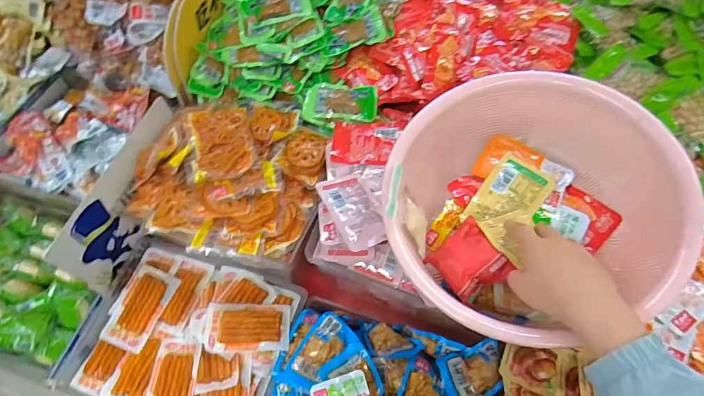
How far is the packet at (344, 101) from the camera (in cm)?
68.4
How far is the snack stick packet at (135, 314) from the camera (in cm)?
65.9
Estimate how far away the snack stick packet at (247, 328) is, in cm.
62.2
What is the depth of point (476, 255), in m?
0.492
